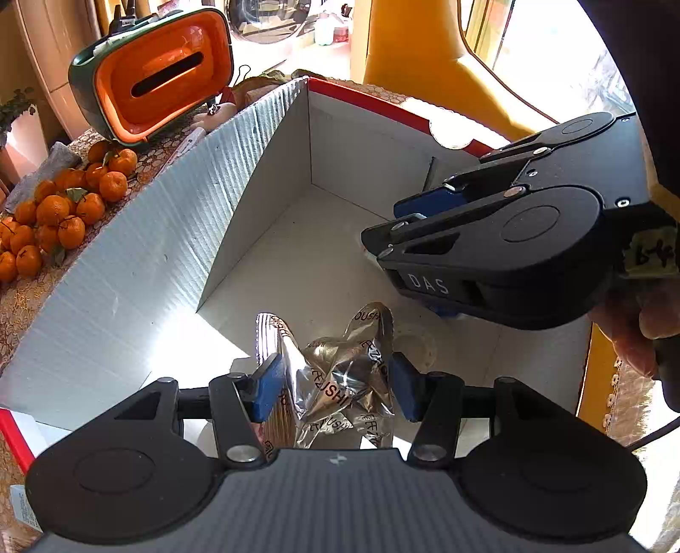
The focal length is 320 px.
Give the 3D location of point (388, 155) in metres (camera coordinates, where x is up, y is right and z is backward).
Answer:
(0.087, 0.035, -0.205)

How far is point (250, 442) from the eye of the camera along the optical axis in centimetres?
6.4

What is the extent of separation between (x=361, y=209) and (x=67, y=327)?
23.3cm

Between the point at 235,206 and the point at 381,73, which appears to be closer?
the point at 235,206

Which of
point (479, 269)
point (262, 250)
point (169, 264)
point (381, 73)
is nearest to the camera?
point (479, 269)

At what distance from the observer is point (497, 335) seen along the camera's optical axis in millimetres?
217

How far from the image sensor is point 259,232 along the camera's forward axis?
0.243 metres

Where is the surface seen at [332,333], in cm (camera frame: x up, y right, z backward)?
(-3.4, -0.3, -21.4)

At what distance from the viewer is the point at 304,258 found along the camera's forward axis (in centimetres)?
24.2

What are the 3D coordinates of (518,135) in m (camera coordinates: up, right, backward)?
(0.266, 0.328, -0.460)

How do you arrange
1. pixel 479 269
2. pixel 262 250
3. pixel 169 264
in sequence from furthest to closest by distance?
1. pixel 262 250
2. pixel 169 264
3. pixel 479 269

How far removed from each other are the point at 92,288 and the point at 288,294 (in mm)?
135

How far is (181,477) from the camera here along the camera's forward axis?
48 millimetres

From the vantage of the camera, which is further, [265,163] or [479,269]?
[265,163]

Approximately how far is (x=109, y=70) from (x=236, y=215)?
236mm

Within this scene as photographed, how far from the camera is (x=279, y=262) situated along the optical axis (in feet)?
0.784

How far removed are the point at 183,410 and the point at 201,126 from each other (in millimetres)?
336

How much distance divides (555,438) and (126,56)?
1.353 ft

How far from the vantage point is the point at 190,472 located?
0.050 meters

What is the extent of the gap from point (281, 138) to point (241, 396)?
0.175 metres

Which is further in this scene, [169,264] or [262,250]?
[262,250]

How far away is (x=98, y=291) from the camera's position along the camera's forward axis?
0.128 m

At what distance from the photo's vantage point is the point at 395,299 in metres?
0.227
